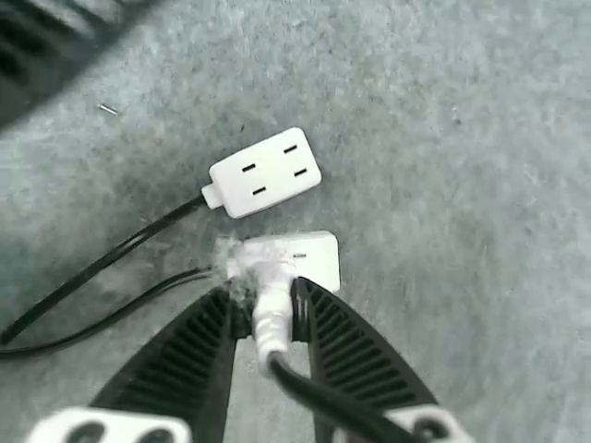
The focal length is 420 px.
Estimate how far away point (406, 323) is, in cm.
24.4
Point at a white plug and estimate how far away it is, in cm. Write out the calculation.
Location: (275, 170)
Edges: (206, 200), (312, 153)
Size in pixels = √((312 − 206)² + (200 − 153)²) = 116 px
Actual size ≈ 5.7 cm
Depth = focal length × actual size ÷ size in pixels = 420 × 5.7 ÷ 116 = 20.6 cm
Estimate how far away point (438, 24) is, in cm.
21.4
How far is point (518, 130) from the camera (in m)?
0.23
